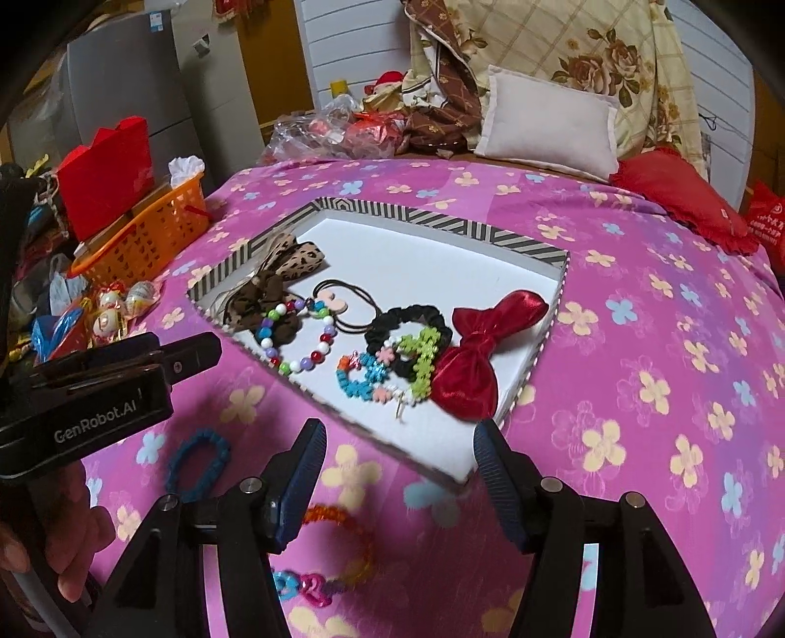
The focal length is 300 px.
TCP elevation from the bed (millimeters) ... 58
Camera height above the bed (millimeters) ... 180
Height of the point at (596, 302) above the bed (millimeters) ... 0
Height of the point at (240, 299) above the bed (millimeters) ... 32
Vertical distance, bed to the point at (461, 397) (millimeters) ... 19
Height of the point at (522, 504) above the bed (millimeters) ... 97
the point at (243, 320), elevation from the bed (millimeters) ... 20
